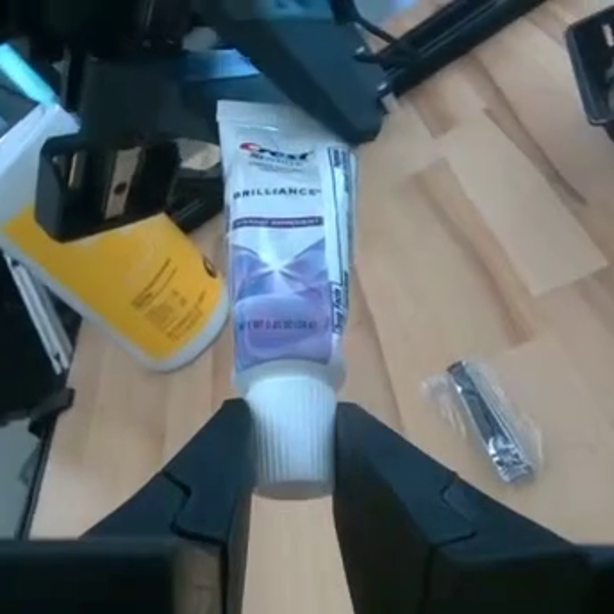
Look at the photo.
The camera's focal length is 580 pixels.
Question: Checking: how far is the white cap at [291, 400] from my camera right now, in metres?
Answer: It's roughly 0.100 m from the lens.

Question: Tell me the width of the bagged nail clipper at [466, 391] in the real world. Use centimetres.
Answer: About 2.9 cm, judging by the image.

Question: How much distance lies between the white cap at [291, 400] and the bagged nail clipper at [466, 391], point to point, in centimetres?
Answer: About 23.9 cm.

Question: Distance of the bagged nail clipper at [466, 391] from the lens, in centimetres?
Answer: The bagged nail clipper at [466, 391] sits about 31.0 cm away.

